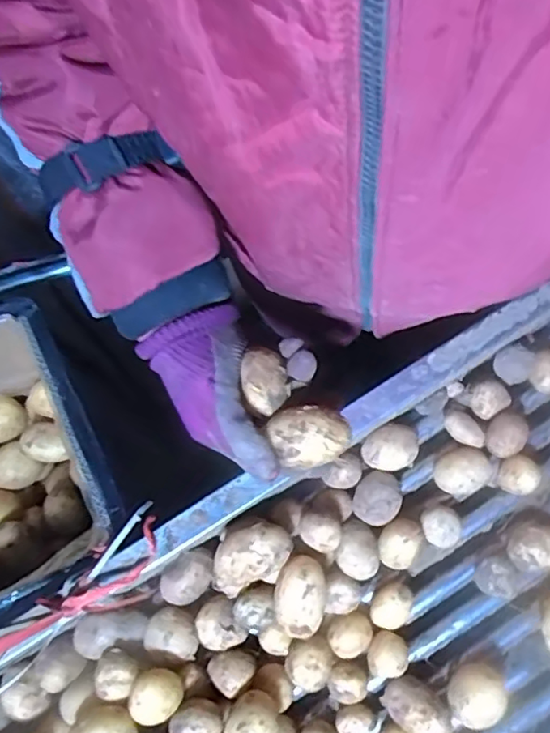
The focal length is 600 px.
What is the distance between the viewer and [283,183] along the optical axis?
278 millimetres

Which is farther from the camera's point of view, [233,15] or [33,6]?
[33,6]

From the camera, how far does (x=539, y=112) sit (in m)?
0.210

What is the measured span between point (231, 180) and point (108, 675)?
0.365m

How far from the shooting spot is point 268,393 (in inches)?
16.00

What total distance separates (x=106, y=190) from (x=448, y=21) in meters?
0.243

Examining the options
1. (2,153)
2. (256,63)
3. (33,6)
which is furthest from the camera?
(2,153)

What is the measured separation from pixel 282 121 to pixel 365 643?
0.397 metres

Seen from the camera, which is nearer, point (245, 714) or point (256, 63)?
point (256, 63)

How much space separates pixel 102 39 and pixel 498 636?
0.493 m

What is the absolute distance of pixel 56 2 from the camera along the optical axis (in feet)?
1.123

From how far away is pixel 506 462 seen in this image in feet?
1.635

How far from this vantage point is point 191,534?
477mm

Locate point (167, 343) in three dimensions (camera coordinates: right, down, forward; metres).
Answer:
(-0.069, -0.014, 0.395)

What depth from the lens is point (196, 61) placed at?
233 millimetres

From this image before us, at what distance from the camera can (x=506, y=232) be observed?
0.920 feet

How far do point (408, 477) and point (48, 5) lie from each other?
41.4 centimetres

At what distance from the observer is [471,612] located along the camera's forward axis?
0.486 metres

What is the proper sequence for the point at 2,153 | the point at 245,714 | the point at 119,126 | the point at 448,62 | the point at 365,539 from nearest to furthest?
the point at 448,62 → the point at 119,126 → the point at 245,714 → the point at 365,539 → the point at 2,153

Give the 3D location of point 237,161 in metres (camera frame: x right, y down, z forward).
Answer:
(-0.016, -0.088, 0.270)

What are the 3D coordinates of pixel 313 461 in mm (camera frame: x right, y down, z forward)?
(25, 63, 390)

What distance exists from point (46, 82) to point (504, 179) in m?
0.258

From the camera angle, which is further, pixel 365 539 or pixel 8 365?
pixel 8 365
